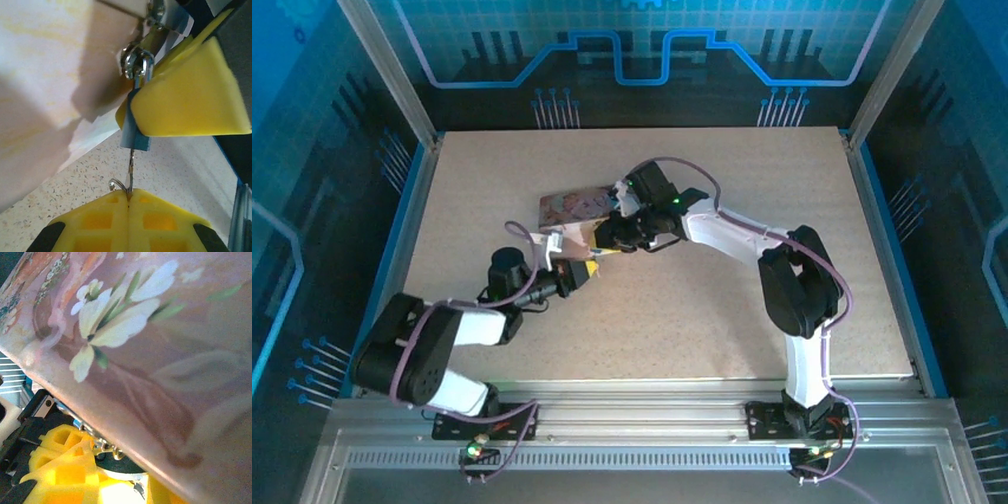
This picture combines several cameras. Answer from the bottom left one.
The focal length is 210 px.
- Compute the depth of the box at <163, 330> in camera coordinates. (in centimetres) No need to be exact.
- 6 centimetres
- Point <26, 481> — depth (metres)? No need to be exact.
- 0.06 metres
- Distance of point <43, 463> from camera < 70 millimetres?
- no
